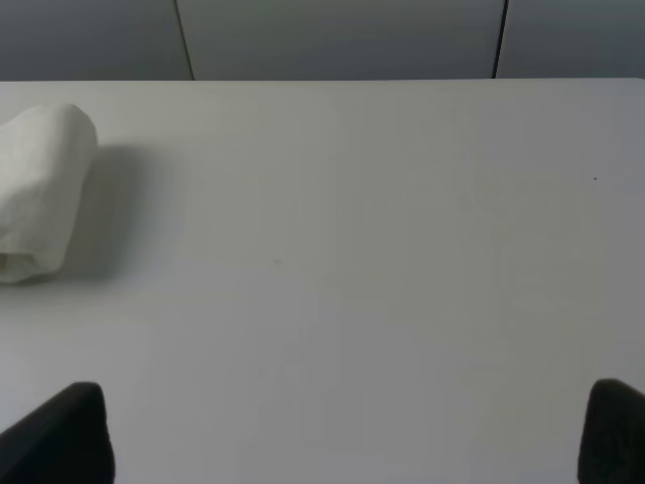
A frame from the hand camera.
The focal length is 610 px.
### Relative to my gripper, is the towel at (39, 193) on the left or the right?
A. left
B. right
A

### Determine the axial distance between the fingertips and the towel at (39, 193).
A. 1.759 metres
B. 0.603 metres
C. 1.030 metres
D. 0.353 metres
D

